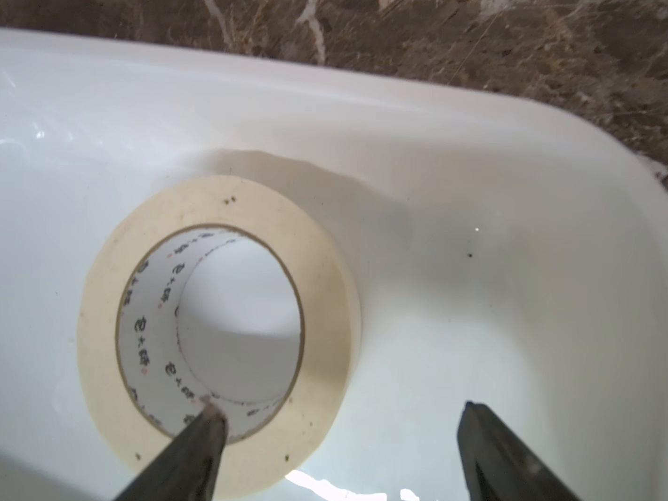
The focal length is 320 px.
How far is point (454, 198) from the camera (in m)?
0.143
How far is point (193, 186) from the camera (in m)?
0.130
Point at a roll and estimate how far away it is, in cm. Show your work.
Position in the image: (143, 391)
Endpoints: (83, 292), (350, 375)
Size in pixels = sqrt((350 - 83)^2 + (375 - 292)^2) = 280 px
True size: about 11.6 cm
Distance = focal length * true size / size in pixels = 320 * 11.6 / 280 = 13.3 cm
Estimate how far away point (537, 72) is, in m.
0.148
